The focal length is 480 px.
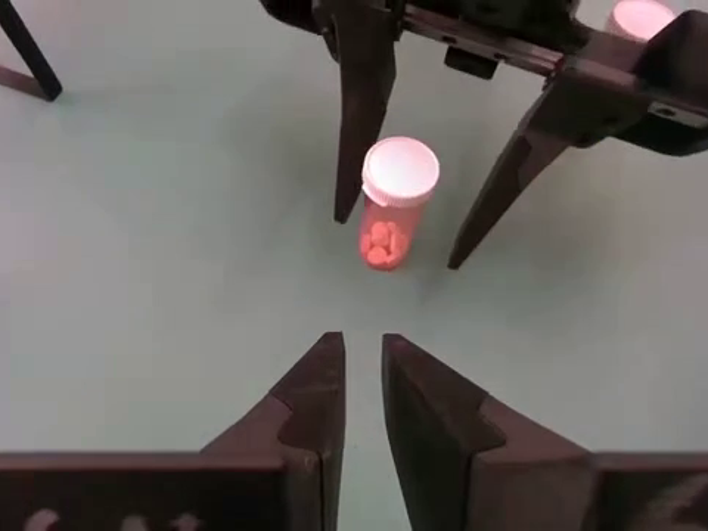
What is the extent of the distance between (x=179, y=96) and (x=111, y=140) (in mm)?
46

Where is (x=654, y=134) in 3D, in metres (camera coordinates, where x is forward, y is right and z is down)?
(0.187, 0.113, -0.049)

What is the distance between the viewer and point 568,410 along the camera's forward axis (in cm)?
20.4

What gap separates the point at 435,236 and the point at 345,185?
66 mm

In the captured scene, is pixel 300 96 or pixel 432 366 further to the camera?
pixel 300 96

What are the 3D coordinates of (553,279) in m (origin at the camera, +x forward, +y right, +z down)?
(0.231, 0.094, 0.007)

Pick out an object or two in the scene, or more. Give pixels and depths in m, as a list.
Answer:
- bottle (394, 199): 0.168 m

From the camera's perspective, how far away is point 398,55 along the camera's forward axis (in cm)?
28.8

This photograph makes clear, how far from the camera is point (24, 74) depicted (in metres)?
0.265

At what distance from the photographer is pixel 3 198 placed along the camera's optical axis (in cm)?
23.1

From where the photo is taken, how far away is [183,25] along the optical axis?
291 millimetres

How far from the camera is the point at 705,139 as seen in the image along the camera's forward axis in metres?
0.170

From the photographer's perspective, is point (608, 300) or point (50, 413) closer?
point (50, 413)

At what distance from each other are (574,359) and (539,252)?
0.052 metres

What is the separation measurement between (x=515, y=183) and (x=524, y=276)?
0.069 m

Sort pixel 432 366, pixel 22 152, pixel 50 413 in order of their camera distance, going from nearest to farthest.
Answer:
1. pixel 432 366
2. pixel 50 413
3. pixel 22 152

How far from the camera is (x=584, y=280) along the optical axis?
231 mm

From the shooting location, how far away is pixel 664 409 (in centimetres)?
20.7
